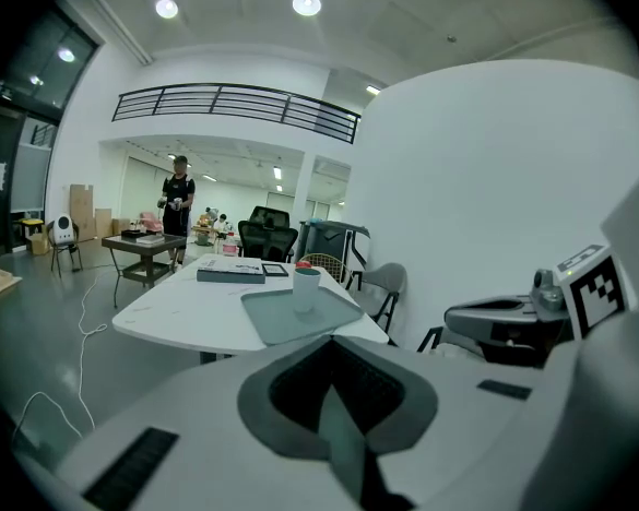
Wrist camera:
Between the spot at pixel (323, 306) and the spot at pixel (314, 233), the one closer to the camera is the spot at pixel (323, 306).
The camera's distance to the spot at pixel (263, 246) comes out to 146 cm.
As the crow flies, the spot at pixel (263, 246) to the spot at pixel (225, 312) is 113 cm.
